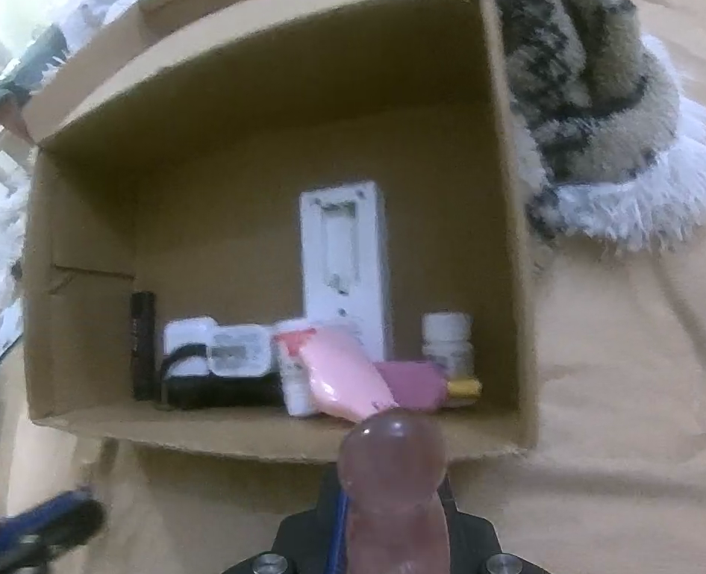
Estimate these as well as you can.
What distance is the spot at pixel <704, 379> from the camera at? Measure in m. 0.18
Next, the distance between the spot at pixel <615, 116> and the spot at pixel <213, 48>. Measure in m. 0.21
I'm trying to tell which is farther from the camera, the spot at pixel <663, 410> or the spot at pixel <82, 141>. spot at pixel <82, 141>
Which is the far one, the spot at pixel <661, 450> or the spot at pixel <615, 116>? spot at pixel <615, 116>
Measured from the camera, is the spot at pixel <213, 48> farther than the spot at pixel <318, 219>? no
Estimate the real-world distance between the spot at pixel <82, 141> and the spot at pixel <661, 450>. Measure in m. 0.35
